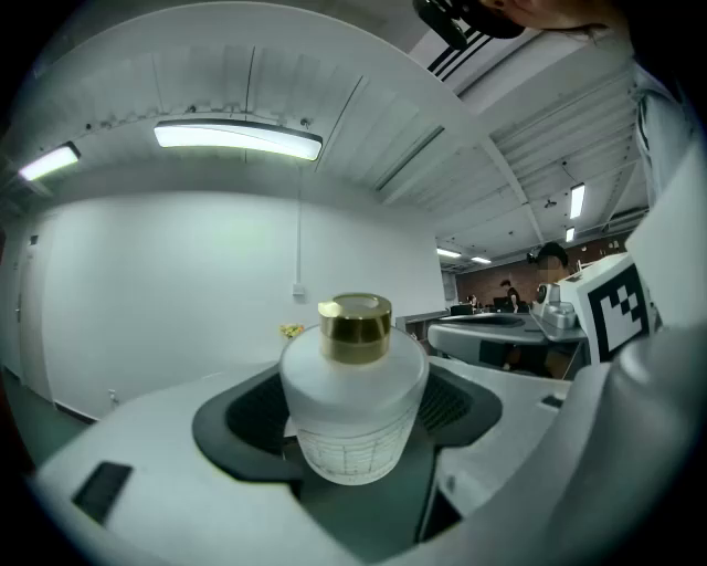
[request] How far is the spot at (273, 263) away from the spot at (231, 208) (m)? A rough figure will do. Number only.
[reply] 0.6
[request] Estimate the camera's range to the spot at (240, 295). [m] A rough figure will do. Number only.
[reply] 1.1
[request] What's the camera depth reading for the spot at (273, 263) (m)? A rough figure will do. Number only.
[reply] 1.3
